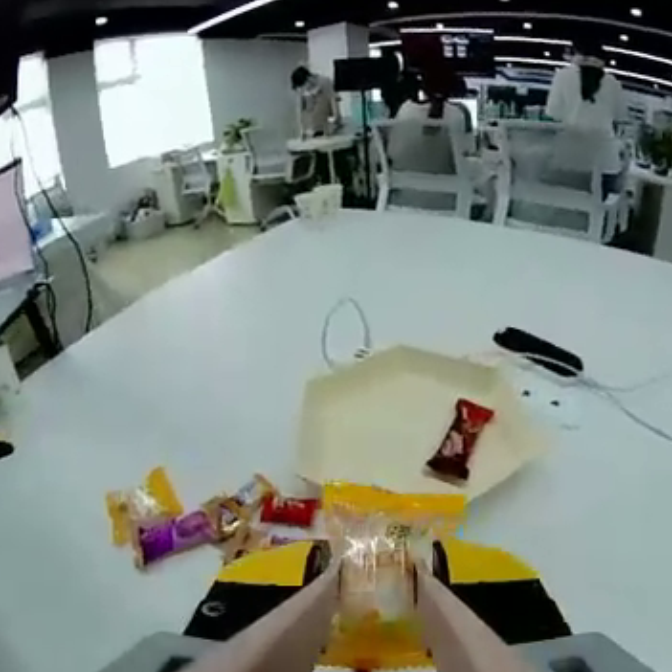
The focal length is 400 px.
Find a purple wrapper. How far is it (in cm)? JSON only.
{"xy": [165, 537], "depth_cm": 26.5}
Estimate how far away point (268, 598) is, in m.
0.073
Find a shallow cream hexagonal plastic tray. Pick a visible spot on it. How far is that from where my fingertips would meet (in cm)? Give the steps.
Where the fingertips would meet: at (411, 519), depth ≈ 12.8 cm
Shallow cream hexagonal plastic tray: at (378, 416), depth ≈ 39.0 cm
Ahead = object depth - fingertip depth = 39.0 - 12.8 = 26.2 cm
Right of the fingertips ≈ -1.1 cm
Down from the fingertips ≈ 0.5 cm
Total distance = sqrt(ahead^2 + right^2 + down^2) = sqrt(26.2^2 + (-1.1)^2 + 0.5^2) = 26.2 cm
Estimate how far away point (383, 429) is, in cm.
37.5
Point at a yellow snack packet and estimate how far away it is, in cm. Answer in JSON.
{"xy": [378, 531], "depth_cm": 11.8}
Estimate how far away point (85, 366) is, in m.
0.501
